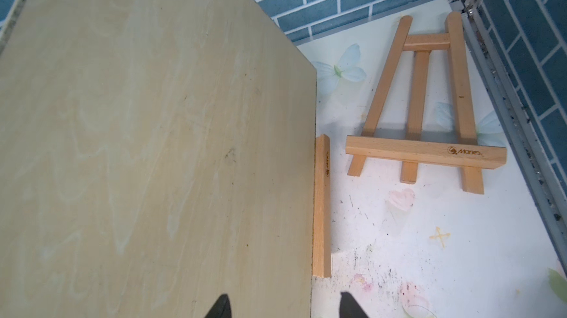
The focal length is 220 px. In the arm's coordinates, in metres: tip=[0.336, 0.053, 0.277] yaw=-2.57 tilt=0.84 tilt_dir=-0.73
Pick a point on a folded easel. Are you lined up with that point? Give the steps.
Folded easel: pixel (425, 151)
Where the gripper would land if it went straight down: (327, 274)
Offset right in the picture ≈ 0.141 m
Offset up in the picture ≈ 0.149 m
Picture right, in the arm's axes = (cos(yaw), sin(yaw)) = (cos(-2.57), sin(-2.57)) = (-0.841, -0.541)
Picture up, in the arm's axes = (-sin(yaw), cos(yaw)) = (0.541, -0.841)
Move = offset right · picture right + offset up · picture up = 0.141 · (-0.841, -0.541) + 0.149 · (0.541, -0.841) = (-0.038, -0.202) m
New position = tip + move = (0.336, 0.053) + (-0.038, -0.202) = (0.298, -0.149) m
Distance to move = √((-0.038)² + (-0.202)²) = 0.206 m
Lined up (within 0.02 m)? 0.206 ≥ 0.02, so no
